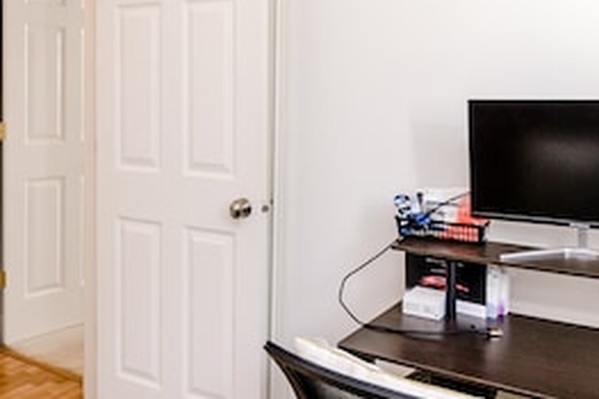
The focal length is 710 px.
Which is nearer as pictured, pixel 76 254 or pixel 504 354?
pixel 504 354

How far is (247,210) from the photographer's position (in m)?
2.43

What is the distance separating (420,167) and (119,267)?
125cm

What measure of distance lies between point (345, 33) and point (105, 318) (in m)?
1.47

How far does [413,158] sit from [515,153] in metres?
0.41

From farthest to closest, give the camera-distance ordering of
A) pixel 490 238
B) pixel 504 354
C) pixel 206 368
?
pixel 206 368 → pixel 490 238 → pixel 504 354

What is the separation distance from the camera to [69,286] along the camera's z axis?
4.00 m

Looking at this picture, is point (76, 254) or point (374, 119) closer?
point (374, 119)

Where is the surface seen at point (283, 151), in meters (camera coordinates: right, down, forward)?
(-0.06, -0.17, 2.51)

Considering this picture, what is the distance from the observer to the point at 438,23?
85.3 inches

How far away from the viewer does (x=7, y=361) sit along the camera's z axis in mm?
3561

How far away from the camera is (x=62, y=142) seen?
380 cm

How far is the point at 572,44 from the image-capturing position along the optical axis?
6.48 feet

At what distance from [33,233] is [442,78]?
2461 millimetres

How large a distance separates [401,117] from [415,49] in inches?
8.7

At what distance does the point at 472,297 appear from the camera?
205 centimetres

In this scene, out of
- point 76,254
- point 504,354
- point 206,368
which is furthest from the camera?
point 76,254

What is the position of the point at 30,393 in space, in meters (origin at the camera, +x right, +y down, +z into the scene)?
(-1.18, 0.84, 3.21)

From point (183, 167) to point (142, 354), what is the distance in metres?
0.75

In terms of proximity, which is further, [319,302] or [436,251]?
[319,302]

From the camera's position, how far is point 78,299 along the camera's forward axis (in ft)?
13.3

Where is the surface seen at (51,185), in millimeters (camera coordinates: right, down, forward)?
(-1326, -81, 3796)

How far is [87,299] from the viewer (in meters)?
3.08
